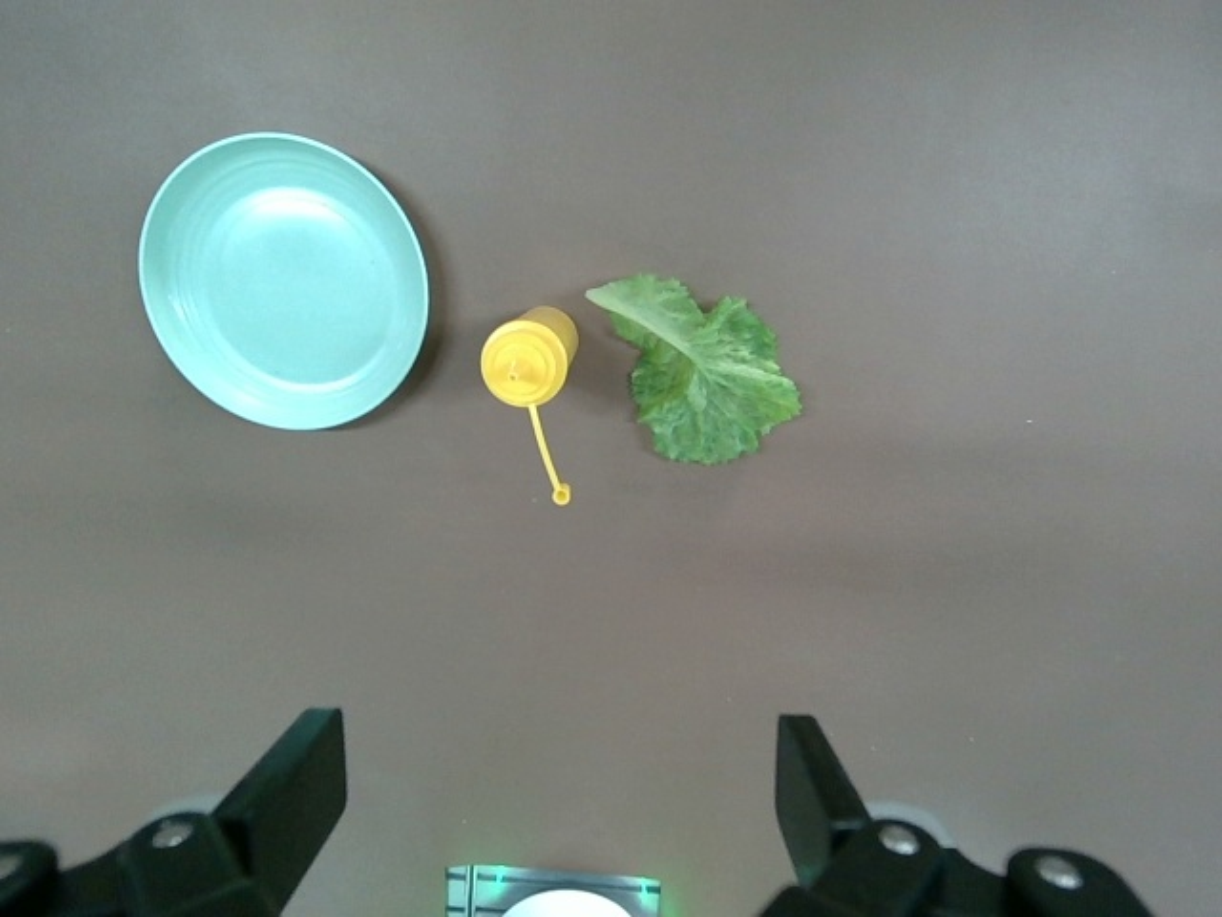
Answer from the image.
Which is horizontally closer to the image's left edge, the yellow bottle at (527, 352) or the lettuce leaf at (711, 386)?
the yellow bottle
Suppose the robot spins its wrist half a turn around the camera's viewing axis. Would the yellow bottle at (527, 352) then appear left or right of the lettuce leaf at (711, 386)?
right
